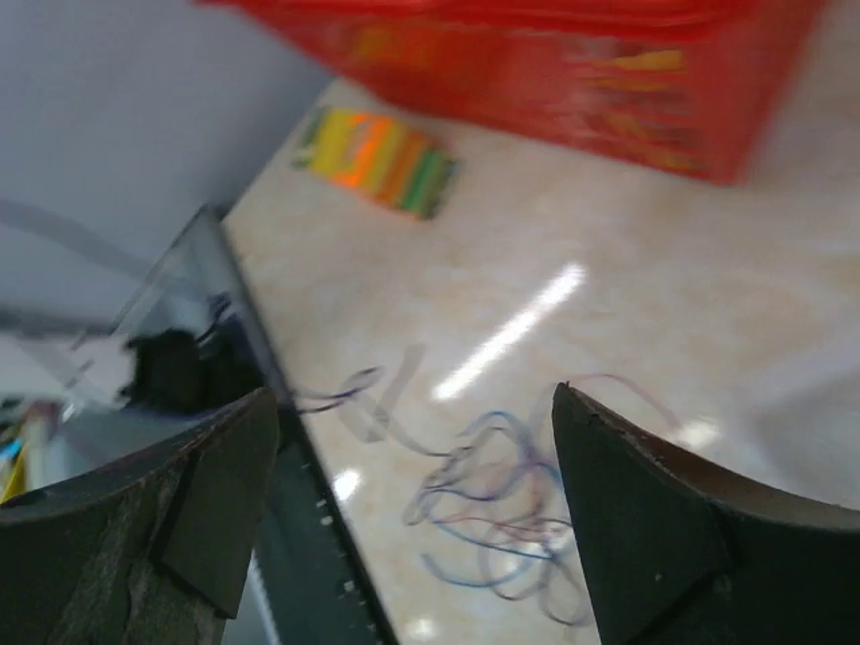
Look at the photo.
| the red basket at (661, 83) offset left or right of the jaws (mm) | 118 right |
